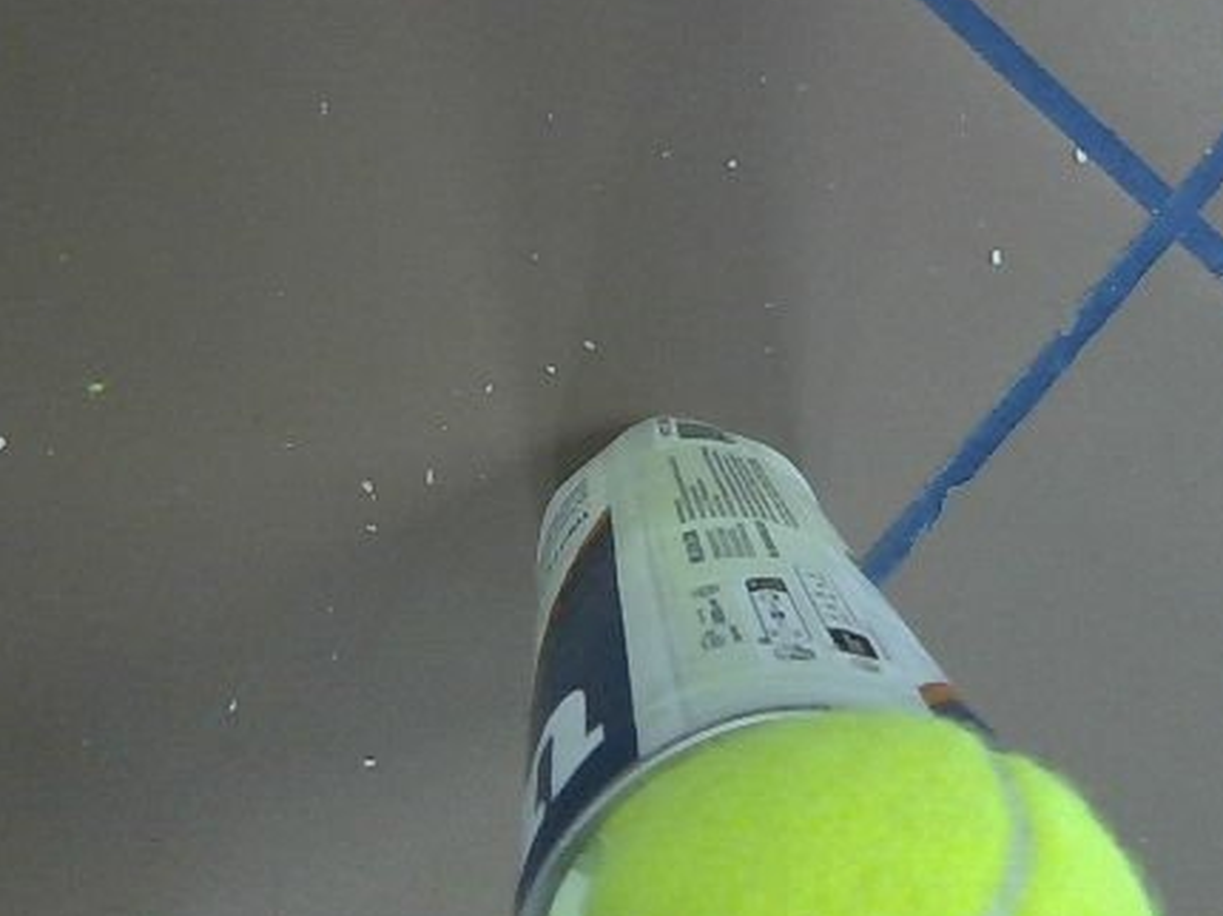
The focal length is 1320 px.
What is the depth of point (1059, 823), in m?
0.16
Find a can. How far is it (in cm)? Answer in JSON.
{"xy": [703, 601], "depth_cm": 21.4}
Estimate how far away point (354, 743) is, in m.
0.36
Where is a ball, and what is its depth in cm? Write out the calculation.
Location: (851, 829)
Endpoints: (598, 833), (1107, 833)
Size in the image = 1107 - 598 = 509 px
Real size ~ 6.4 cm
Depth = focal length * real size / size in the image = 1320 * 6.4 / 509 = 16.6 cm
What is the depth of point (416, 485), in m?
0.35
